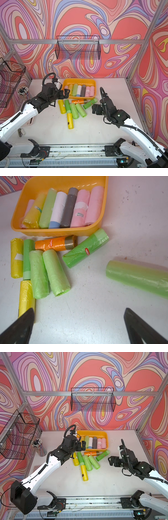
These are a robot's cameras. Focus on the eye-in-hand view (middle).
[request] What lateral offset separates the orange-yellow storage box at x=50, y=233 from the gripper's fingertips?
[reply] 9.8 cm to the left.
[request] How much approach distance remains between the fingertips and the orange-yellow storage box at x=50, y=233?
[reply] 25.9 cm.
